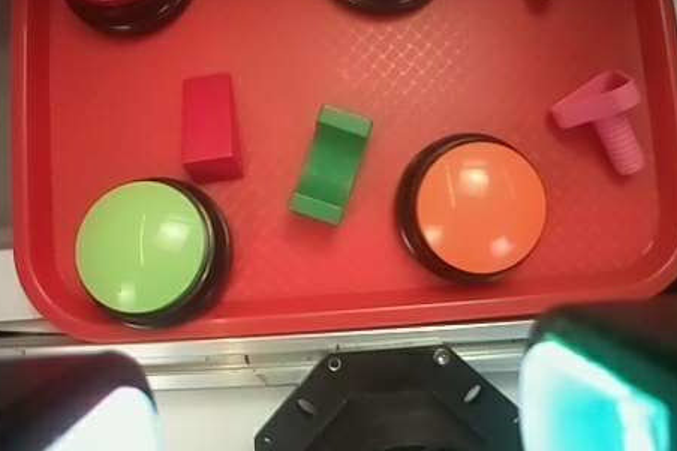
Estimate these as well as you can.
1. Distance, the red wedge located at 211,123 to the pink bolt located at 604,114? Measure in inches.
9.0 inches
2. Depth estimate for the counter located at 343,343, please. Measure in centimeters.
29.6 centimeters
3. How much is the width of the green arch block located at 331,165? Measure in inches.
1.2 inches
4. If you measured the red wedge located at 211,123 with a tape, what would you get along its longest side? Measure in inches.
2.5 inches
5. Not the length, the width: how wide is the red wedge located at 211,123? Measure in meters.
0.031 meters
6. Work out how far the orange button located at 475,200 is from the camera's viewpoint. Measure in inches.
10.5 inches
